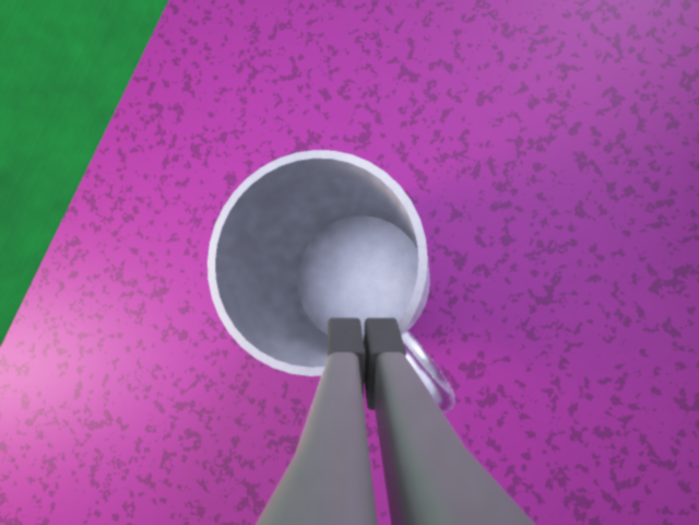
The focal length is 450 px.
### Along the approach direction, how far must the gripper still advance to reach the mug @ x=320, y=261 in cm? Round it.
15cm from the fingertips.

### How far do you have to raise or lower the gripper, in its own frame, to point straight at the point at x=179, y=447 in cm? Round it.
Estimate: 14cm down.

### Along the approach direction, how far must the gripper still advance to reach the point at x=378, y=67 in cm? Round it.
20cm or so.

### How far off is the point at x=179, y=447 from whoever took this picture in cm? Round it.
It's 28cm away.

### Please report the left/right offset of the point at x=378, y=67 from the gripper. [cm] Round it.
2cm to the right, approximately.

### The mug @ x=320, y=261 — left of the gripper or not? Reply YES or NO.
YES.

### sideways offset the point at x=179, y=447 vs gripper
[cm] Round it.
It's 10cm to the left.

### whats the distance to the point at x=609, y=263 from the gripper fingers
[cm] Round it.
The point at x=609, y=263 is 18cm away.

